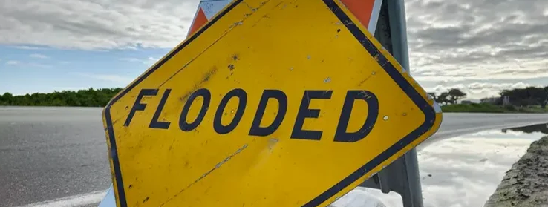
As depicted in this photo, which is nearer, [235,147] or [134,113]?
[235,147]

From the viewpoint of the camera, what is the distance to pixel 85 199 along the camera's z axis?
3345 millimetres

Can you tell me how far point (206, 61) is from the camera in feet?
5.74

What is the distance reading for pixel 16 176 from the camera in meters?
3.99

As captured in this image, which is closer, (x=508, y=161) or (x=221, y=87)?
(x=221, y=87)

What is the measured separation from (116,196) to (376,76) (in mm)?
965

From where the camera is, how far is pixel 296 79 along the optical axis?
1567 mm

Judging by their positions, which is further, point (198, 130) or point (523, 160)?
point (523, 160)

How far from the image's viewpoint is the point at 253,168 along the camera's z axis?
1442mm

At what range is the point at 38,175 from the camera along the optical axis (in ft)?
13.4

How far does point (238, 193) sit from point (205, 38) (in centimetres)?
68

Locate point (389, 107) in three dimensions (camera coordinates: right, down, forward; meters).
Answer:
(0.34, 0.01, 1.42)

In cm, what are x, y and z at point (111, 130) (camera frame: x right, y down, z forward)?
(-64, 10, 177)

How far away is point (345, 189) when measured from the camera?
1337mm

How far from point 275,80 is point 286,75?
0.15 ft

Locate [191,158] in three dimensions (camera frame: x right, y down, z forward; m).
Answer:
(-0.28, 0.19, 1.54)

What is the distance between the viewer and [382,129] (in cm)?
140

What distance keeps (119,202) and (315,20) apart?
936 millimetres

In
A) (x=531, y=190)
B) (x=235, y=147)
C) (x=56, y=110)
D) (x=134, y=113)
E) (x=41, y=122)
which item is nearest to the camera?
(x=235, y=147)

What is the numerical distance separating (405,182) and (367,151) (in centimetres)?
120

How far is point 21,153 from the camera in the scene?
5.17m

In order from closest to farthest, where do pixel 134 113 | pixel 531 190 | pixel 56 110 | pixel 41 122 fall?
pixel 134 113
pixel 531 190
pixel 41 122
pixel 56 110

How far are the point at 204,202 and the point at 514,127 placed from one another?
50.4ft
